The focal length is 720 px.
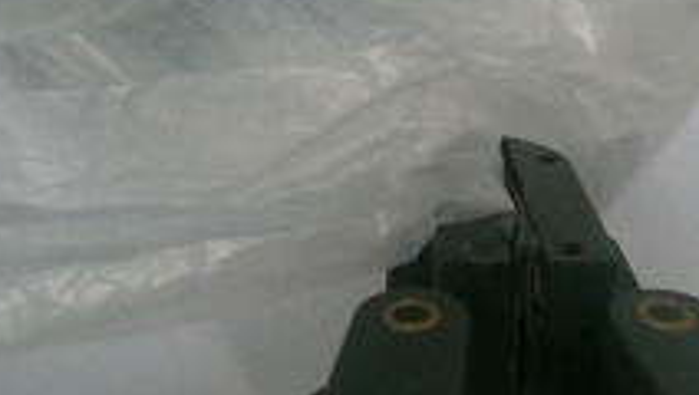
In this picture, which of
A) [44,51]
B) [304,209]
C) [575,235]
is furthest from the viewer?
[44,51]

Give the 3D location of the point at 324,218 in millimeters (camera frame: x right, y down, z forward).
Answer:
(-3, 3, 100)

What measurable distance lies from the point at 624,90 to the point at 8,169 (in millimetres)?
92

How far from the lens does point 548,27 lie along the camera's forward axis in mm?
111

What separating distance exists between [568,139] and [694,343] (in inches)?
1.73

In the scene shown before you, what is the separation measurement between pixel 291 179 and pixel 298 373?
2.8 centimetres

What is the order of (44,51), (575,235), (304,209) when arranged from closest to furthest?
(575,235) → (304,209) → (44,51)

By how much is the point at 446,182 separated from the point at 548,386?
0.108ft

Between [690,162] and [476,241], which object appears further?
[690,162]

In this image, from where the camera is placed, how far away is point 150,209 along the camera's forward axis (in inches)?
4.12

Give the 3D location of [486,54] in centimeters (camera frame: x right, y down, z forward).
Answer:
(2.2, -2.3, 11.1)

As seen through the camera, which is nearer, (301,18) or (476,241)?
(476,241)

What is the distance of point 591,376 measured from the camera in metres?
0.072

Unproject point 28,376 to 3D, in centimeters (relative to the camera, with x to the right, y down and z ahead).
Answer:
(-4.6, 2.6, 11.1)

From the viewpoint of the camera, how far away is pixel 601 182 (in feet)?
0.316

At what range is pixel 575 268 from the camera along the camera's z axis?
72 millimetres

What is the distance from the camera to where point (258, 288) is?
0.322ft

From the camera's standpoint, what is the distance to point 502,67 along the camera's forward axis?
0.109m

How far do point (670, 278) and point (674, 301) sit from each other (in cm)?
3.8

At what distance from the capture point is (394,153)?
0.103 m

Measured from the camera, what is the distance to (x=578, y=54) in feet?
0.354

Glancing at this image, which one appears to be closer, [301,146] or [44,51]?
[301,146]
